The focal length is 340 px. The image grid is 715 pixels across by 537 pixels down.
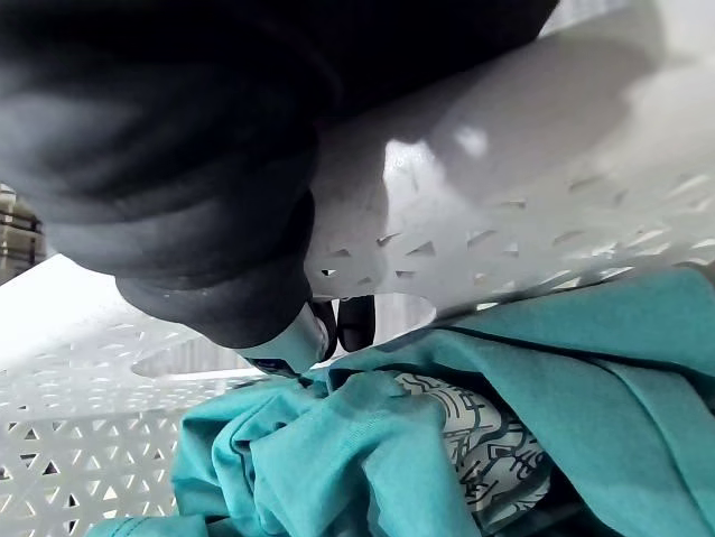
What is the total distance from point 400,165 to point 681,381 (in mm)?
99

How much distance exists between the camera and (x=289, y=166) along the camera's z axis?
0.054 meters

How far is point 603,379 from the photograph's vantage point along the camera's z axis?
9.6 centimetres

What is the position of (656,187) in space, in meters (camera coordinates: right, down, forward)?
(0.061, -0.017, 0.072)

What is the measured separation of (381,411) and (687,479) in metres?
0.078

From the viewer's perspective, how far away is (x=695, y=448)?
85 mm

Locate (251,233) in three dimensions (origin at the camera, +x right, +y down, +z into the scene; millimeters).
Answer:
(-18, -6, 56)

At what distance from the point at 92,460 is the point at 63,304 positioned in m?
0.167

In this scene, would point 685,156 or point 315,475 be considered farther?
point 315,475

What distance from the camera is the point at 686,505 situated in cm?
8.3

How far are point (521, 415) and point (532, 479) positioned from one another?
0.098 ft

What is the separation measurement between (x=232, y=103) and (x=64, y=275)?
7.5cm

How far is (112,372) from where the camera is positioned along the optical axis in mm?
143

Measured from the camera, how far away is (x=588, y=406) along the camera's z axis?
0.306 feet

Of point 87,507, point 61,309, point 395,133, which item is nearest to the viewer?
point 395,133

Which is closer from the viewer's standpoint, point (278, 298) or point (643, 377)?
point (278, 298)

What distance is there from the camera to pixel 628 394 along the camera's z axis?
0.308 feet

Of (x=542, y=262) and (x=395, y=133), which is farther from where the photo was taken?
(x=542, y=262)

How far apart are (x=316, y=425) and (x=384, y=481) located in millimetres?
25

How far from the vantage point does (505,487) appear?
106 millimetres

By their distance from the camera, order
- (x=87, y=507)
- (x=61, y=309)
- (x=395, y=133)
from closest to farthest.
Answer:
(x=395, y=133)
(x=61, y=309)
(x=87, y=507)

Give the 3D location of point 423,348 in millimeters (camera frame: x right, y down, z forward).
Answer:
(21, 26, 111)

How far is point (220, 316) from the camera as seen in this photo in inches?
2.60
